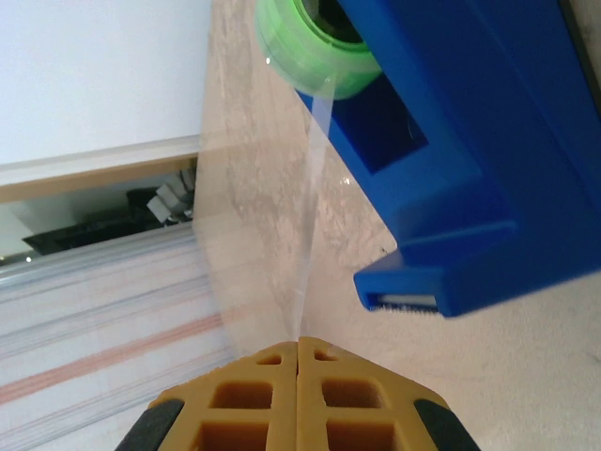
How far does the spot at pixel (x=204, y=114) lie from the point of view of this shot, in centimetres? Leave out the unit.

54.4

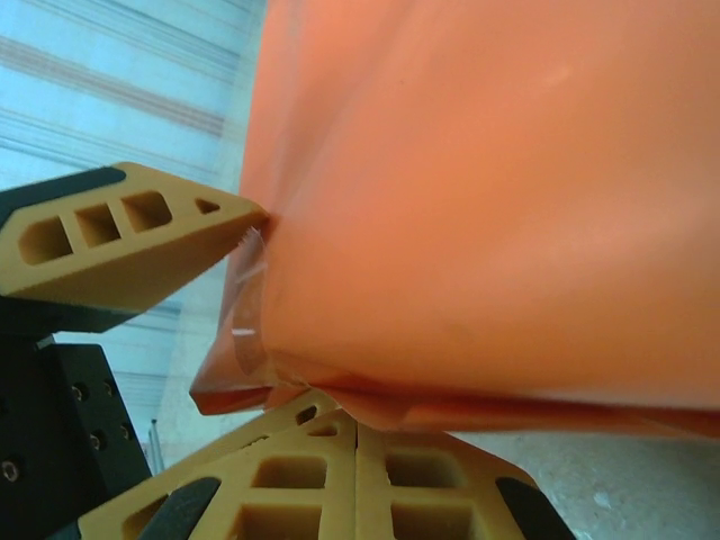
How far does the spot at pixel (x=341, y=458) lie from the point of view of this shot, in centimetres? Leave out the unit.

7.0

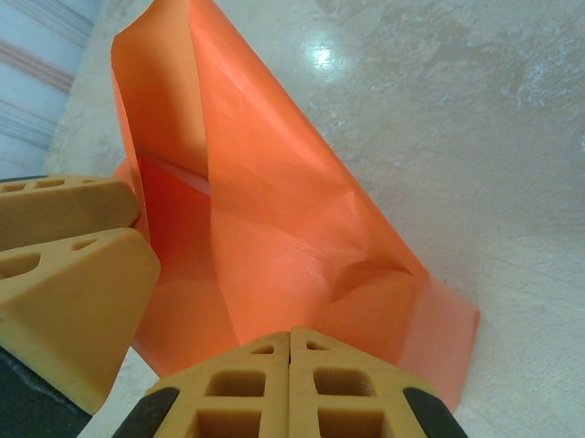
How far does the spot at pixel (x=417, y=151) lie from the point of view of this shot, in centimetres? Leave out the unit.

24.9

